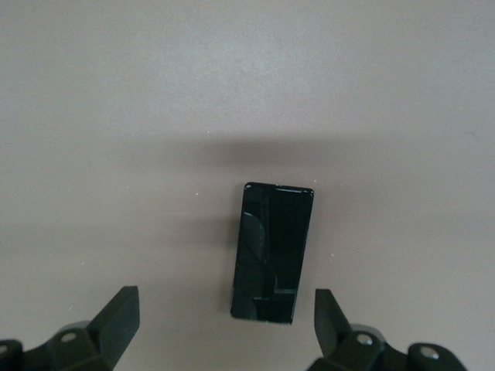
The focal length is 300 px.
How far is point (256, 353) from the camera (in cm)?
36.1
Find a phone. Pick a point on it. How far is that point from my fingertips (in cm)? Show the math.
Where the fingertips would meet: pixel (229, 295), depth: about 16.4 cm
Phone: pixel (275, 212), depth: about 30.7 cm
Forward = object depth - fingertip depth = 30.7 - 16.4 = 14.3 cm
Right of the fingertips: about 3.8 cm
Down from the fingertips: about -3.3 cm
Straight-line distance = sqrt(forward^2 + right^2 + down^2) = sqrt(14.3^2 + 3.8^2 + (-3.3)^2) = 15.2 cm
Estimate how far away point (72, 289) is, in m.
0.339
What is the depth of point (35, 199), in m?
0.312
